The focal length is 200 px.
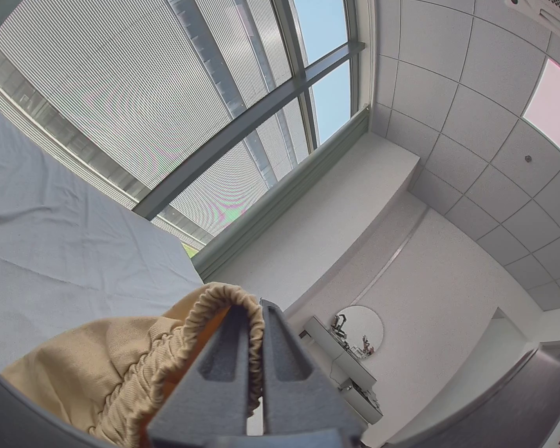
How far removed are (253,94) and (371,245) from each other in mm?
2320

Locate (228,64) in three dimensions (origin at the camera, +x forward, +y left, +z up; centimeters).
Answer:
(101.5, 30.2, 100.4)

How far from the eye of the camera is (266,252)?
2.137 meters

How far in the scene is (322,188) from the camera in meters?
2.348

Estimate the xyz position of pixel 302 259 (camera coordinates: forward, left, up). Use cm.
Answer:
(205.3, -23.2, -35.9)

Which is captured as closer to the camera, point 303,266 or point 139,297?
point 139,297

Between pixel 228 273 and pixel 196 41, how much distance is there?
202.0 centimetres

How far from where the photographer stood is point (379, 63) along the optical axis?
1.657 meters

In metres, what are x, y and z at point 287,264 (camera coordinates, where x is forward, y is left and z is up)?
(2.057, -0.077, -0.403)

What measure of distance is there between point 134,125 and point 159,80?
292 millimetres

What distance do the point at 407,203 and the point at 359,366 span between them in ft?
7.290

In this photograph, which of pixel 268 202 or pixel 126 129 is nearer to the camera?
pixel 126 129

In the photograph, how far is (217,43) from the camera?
0.873 meters

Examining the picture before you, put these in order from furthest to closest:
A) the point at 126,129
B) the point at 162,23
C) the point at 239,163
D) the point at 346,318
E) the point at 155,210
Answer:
the point at 346,318, the point at 239,163, the point at 155,210, the point at 126,129, the point at 162,23

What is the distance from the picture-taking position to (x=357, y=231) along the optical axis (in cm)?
207.9

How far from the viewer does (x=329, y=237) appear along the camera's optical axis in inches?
82.88

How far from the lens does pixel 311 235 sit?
7.032 ft

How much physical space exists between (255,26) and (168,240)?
1591mm

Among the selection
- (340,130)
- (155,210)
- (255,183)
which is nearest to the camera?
(155,210)

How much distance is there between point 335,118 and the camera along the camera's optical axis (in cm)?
216.4

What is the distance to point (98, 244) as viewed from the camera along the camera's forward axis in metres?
0.599

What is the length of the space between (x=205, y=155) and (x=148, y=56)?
726mm
